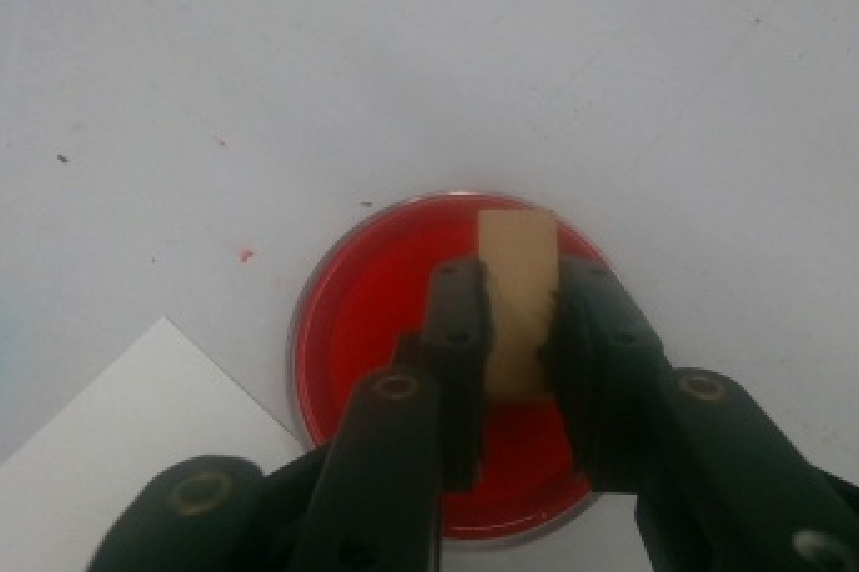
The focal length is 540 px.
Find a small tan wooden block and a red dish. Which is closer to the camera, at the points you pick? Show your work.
Small tan wooden block: at (515, 231), depth ≈ 10.0 cm
Red dish: at (365, 290), depth ≈ 12.2 cm
Compare the depths: 10.0 < 12.2
Answer: small tan wooden block
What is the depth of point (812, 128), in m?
0.160
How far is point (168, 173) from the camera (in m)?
0.142
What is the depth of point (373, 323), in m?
0.120
